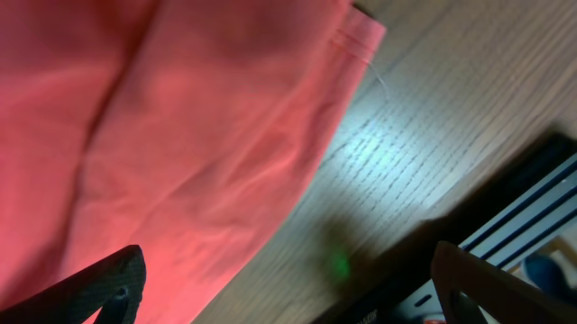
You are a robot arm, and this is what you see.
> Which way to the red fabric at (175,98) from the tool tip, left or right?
Left
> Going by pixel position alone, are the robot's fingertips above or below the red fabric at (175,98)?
Below
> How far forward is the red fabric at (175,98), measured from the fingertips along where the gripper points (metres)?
0.085 metres
